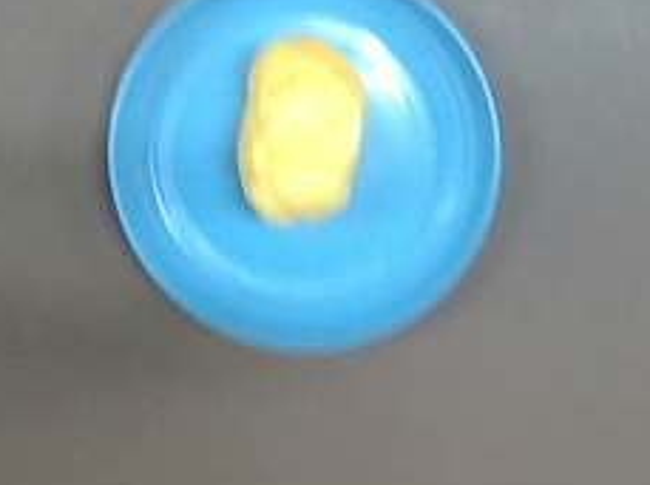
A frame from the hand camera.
Between the yellow potato and the plate at x=336, y=282, which one is actually smaller?
The yellow potato.
On the screen, to get to the plate at x=336, y=282, which vertical direction does the yellow potato need to take?
Down.
